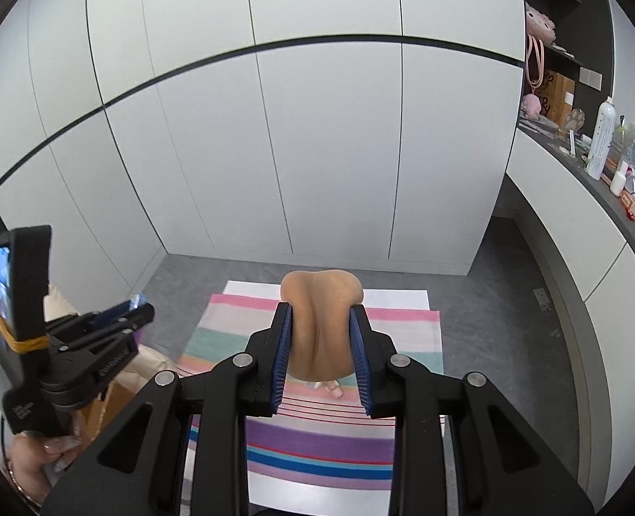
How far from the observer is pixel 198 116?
2.696 ft

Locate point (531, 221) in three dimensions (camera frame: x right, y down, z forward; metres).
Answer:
(1.408, -0.219, 1.246)

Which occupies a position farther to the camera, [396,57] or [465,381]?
[396,57]

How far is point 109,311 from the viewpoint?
0.17 metres

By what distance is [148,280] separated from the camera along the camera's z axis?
1346mm

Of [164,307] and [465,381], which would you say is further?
[164,307]

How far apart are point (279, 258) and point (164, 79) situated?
1.03 meters

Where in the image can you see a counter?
(566, 161)

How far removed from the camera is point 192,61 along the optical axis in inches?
25.84

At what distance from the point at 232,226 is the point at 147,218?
0.61 meters

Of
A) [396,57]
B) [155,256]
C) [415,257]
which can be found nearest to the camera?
[396,57]

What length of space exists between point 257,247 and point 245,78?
0.82 meters

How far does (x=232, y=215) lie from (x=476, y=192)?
1.08 metres

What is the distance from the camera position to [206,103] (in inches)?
30.61

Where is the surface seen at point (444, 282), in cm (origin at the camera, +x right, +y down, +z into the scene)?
(63.5, 12.9, 117.8)

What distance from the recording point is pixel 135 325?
0.17 m

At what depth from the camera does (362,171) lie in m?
0.90

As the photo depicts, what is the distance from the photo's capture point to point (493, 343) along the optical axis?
2.973ft
